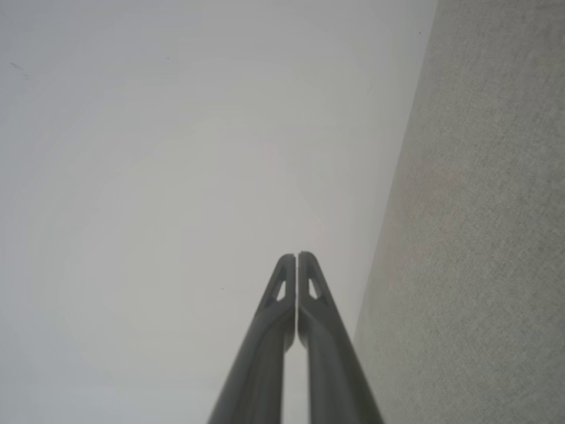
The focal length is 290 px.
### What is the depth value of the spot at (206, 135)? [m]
0.515

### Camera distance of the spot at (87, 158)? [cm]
52.4

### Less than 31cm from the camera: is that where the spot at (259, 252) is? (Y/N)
N

